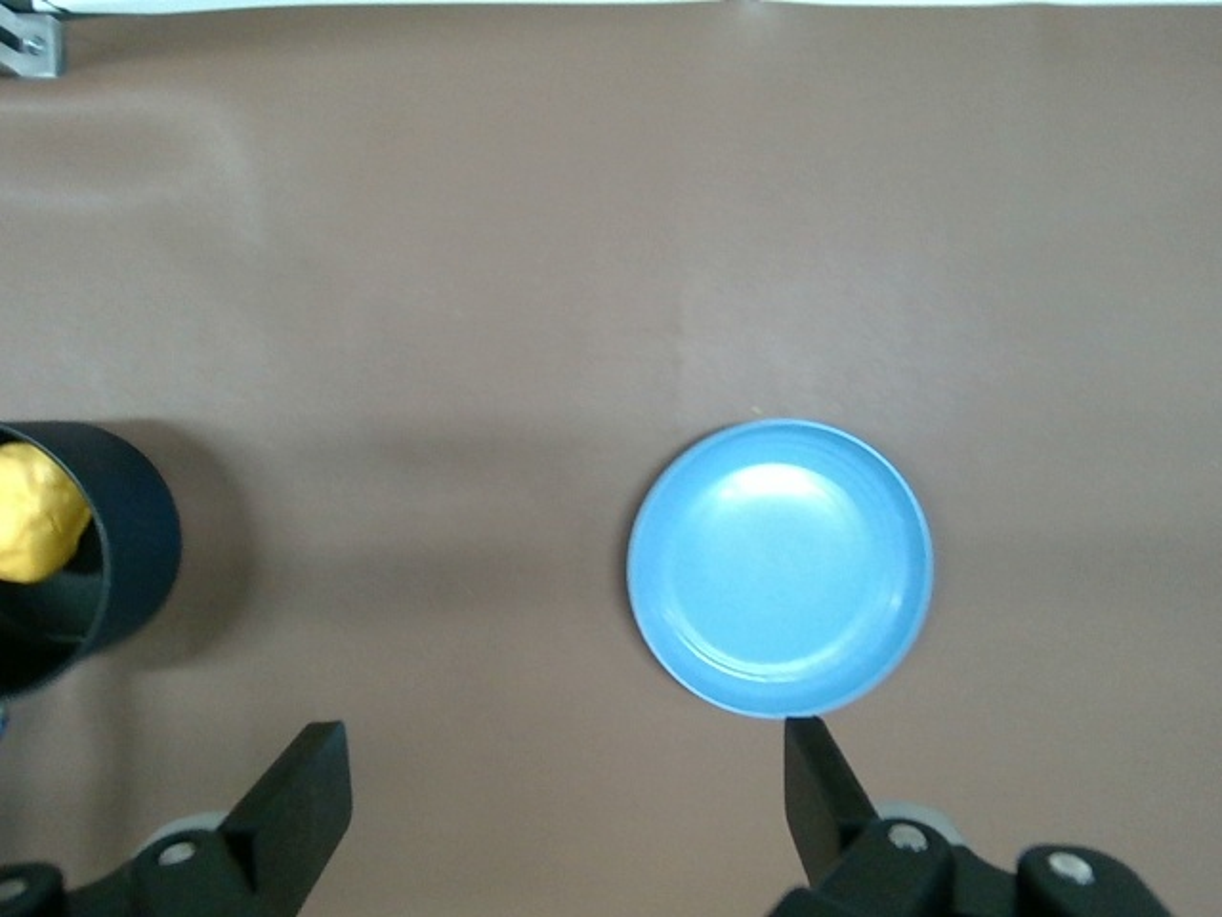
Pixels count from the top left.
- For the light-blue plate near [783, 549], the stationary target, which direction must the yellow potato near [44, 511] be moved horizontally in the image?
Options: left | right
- right
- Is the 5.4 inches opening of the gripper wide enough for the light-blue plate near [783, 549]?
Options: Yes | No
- No
